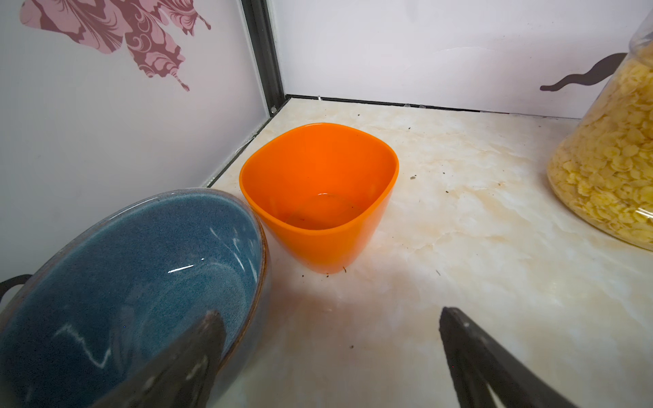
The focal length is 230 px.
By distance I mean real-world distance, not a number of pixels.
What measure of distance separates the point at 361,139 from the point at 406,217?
0.086 m

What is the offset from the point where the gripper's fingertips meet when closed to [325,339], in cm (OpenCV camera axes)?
(-0.2, 4.3, 6.5)

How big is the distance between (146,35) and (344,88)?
0.304 meters

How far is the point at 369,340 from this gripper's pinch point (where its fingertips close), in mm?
82

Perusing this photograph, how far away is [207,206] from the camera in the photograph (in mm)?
178

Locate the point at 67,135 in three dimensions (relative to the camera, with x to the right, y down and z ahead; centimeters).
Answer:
(-24.4, -5.4, 21.3)

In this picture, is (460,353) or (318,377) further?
(318,377)

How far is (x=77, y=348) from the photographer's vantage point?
0.137 metres

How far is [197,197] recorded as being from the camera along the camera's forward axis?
17.7 cm

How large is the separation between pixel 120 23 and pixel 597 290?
19.05 inches

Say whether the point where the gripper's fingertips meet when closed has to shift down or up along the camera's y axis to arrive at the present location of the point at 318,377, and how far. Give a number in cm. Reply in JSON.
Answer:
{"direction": "down", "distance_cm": 5.8}

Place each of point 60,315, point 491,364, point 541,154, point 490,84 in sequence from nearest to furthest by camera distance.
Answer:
point 491,364 → point 60,315 → point 541,154 → point 490,84

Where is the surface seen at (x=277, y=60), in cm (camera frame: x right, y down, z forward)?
(-9.8, -24.5, 43.9)

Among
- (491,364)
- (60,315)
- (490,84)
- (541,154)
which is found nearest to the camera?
(491,364)

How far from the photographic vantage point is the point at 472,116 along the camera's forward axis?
1.153 feet

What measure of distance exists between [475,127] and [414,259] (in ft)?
0.792

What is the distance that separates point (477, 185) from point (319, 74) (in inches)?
13.24

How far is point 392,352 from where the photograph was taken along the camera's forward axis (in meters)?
0.153

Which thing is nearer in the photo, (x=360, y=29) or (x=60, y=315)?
(x=60, y=315)

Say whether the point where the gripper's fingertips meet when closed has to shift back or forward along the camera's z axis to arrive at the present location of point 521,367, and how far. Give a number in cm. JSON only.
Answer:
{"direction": "back", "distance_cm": 2.9}

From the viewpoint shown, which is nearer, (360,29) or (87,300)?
(87,300)

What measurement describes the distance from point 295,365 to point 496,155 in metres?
0.310

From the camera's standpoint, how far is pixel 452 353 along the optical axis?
90mm

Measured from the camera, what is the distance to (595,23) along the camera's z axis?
29.7 centimetres

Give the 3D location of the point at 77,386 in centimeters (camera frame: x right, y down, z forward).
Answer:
(-13.8, 9.8, 12.6)

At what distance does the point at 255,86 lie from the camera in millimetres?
433

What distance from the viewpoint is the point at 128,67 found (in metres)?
0.247
